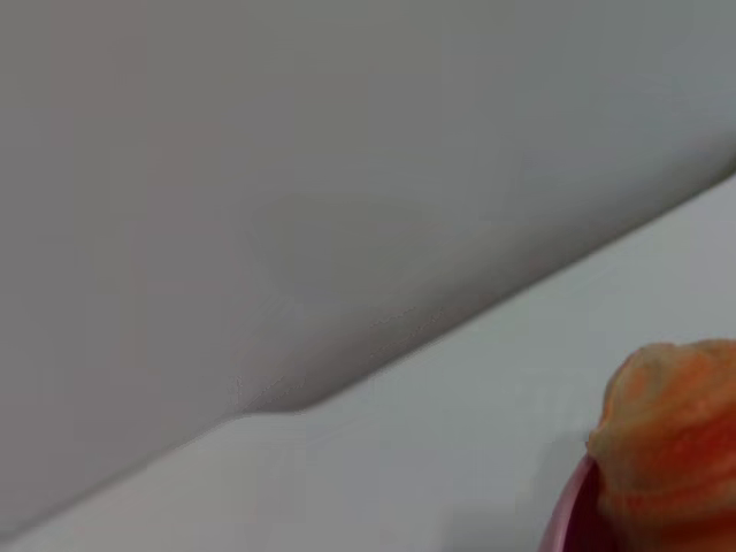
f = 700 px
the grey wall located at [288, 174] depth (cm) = 33.2
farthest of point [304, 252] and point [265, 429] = point [265, 429]
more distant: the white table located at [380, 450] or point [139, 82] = white table located at [380, 450]
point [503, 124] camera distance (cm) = 37.0
